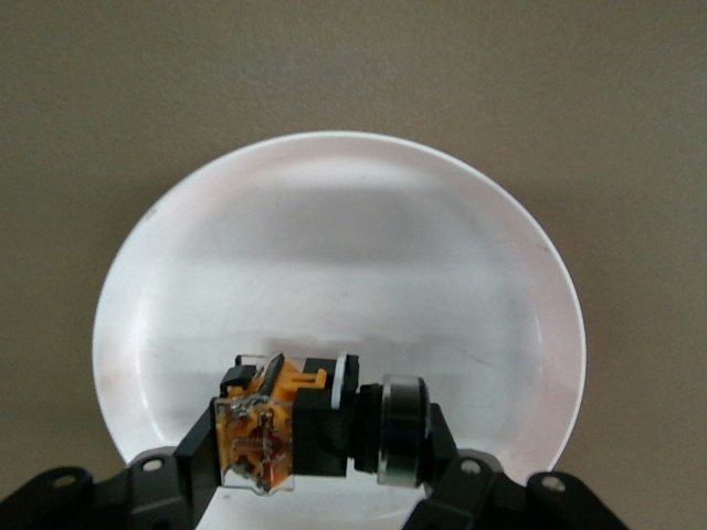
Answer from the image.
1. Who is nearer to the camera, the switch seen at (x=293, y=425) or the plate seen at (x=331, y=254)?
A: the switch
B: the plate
A
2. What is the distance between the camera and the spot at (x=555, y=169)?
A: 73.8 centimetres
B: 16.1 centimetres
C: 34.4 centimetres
B
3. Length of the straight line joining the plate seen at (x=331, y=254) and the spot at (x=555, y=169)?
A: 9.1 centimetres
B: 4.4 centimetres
A
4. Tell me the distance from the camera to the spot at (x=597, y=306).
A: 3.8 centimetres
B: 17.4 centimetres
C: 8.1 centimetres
B
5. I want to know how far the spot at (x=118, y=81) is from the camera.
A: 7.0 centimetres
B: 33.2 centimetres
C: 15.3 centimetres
C
